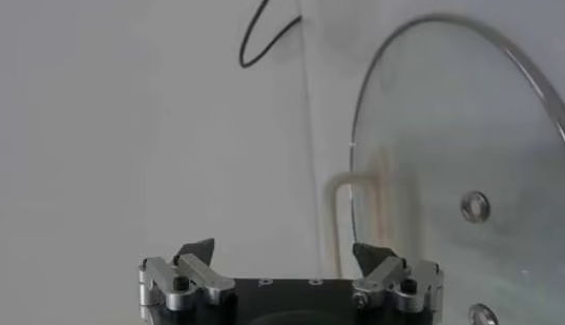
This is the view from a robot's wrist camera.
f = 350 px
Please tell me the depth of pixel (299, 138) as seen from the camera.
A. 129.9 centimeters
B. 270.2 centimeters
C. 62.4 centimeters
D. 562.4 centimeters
C
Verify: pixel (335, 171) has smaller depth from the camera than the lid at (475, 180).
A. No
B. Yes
A
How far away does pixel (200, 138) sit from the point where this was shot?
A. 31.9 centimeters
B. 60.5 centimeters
B
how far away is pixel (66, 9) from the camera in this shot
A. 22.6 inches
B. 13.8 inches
A
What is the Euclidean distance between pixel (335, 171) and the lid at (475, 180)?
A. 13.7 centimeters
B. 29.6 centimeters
B
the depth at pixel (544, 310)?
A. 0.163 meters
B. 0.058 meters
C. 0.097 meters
A
